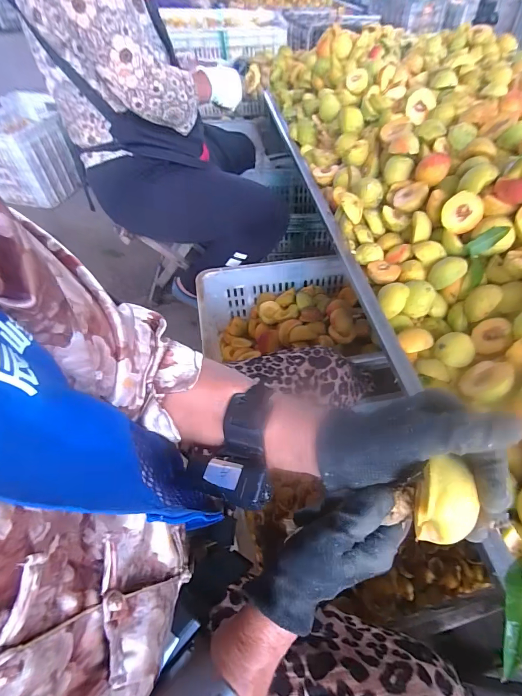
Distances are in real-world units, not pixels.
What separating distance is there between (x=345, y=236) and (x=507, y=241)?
266 millimetres

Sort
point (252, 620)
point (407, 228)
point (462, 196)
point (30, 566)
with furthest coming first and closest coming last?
point (407, 228), point (462, 196), point (252, 620), point (30, 566)

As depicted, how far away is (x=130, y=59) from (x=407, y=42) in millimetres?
880

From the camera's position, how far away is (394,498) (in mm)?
218

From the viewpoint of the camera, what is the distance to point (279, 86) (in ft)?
4.333

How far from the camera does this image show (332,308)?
767mm

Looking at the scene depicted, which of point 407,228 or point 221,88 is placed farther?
point 221,88

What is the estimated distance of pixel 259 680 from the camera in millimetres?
197

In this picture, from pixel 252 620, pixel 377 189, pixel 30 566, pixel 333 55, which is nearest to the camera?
pixel 30 566

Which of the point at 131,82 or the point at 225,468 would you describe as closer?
the point at 225,468

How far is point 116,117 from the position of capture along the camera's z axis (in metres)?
0.884

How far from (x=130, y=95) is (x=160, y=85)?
2.50 inches

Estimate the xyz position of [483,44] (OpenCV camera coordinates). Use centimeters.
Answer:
(70.1, -90.4, 111.4)

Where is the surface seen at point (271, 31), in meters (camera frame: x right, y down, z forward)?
(0.069, -1.179, 1.512)

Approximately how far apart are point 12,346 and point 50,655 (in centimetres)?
13.4

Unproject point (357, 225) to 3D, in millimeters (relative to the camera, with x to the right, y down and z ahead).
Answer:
(186, -211, 635)

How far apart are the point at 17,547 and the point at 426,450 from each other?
0.212 m

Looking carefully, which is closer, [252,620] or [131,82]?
[252,620]

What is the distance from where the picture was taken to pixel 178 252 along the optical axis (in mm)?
1145

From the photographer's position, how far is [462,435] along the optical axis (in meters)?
0.190

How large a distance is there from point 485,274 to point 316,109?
745 mm

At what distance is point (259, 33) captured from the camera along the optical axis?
1.513 meters

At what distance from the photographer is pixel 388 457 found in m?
0.206
